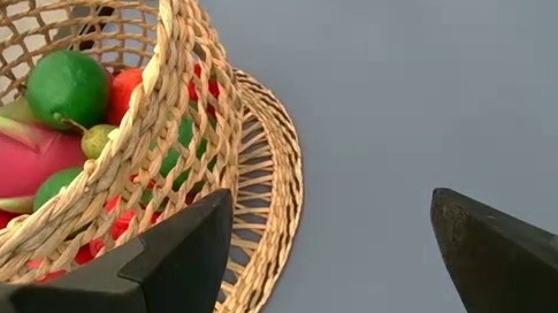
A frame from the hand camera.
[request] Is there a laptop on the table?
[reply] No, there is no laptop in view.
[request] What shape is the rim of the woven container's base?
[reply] The visible part of the base's rim is curved, like part of a circle.
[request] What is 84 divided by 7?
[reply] 84 divided by 7 is 12.
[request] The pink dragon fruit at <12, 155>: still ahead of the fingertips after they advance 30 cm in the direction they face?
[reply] no
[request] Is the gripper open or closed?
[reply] The gripper is open, with a wide gap between its two dark fingers.
